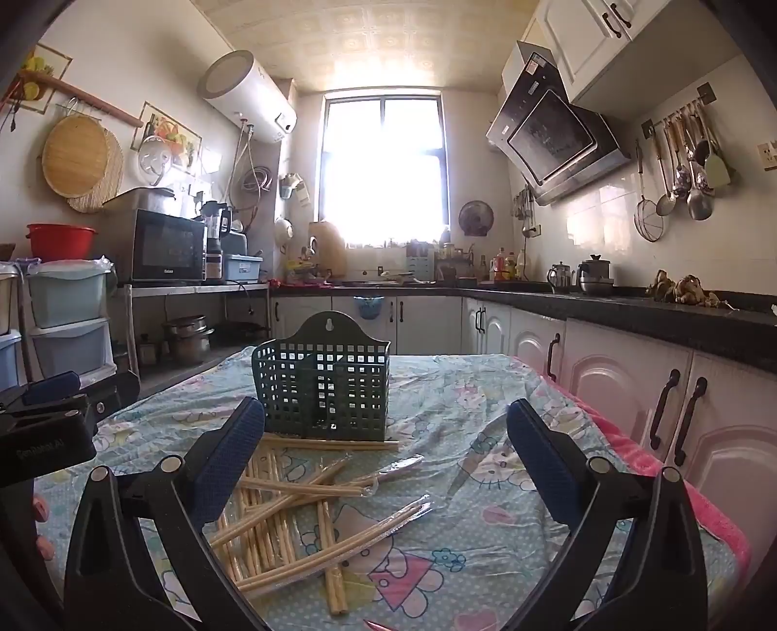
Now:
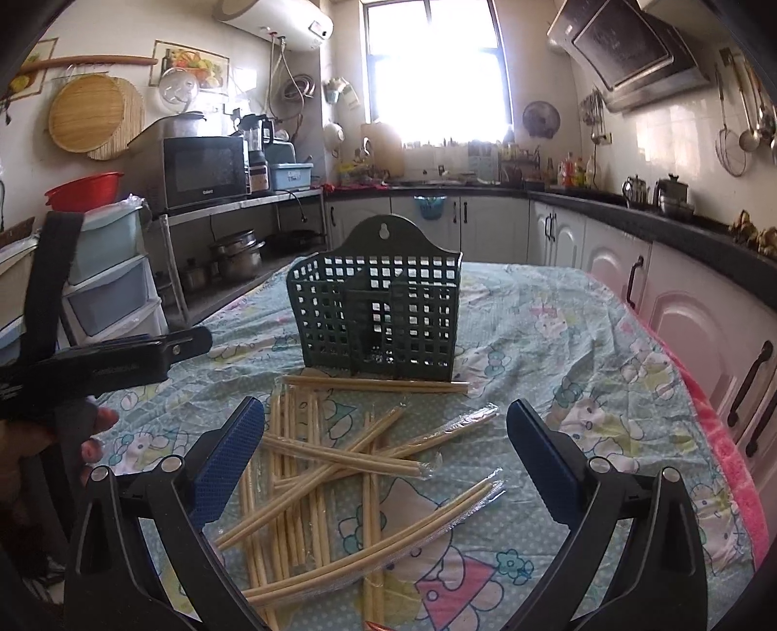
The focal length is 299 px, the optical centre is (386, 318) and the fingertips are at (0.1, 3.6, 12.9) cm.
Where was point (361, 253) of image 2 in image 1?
[310, 341]
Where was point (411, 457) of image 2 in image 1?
[355, 491]
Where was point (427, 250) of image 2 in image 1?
[363, 341]
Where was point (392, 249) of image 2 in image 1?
[335, 339]
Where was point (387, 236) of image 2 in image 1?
[332, 329]
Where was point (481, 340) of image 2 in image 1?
[409, 413]
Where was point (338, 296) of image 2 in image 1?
[292, 373]
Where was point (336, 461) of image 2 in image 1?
[295, 491]
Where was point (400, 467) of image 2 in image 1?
[351, 490]
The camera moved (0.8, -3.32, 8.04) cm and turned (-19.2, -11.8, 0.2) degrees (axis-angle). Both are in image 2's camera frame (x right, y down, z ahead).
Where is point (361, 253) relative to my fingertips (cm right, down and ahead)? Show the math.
Same point in image 1: (310, 341)
Lens distortion: too large to triangulate
Depth by eye ≈ 33.9 cm
Right of the camera ≈ -2.9 cm
Down from the camera ≈ -7.6 cm
Offset = (right, down, depth) - fingertips = (-2.9, -7.6, 33.9) - (0.1, 3.6, 12.9) = (-3.0, -11.2, 21.0) cm
Between the fingers? no
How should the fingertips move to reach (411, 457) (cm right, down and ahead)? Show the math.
Same point in image 1: (355, 491)
Lens distortion: too large to triangulate
Depth by eye ≈ 21.4 cm
Right of the camera ≈ 2.0 cm
Down from the camera ≈ 10.8 cm
Offset = (right, down, depth) - fingertips = (2.0, 10.8, 21.4) - (0.1, 3.6, 12.9) = (1.9, 7.2, 8.5) cm
Between the fingers? no
